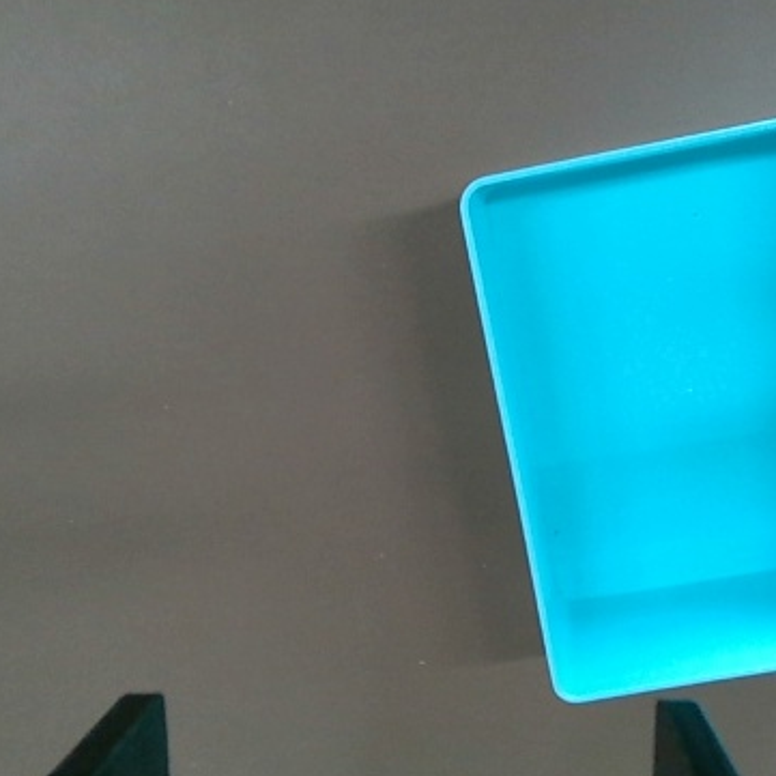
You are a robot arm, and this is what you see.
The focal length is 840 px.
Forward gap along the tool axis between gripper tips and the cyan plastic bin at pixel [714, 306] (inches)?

15.0 in.

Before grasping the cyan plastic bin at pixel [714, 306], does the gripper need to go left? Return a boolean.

False

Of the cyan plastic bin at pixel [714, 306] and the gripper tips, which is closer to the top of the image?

The cyan plastic bin at pixel [714, 306].

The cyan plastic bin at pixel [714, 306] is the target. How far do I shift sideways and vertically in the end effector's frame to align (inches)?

6.7 in right, then 3.4 in up.

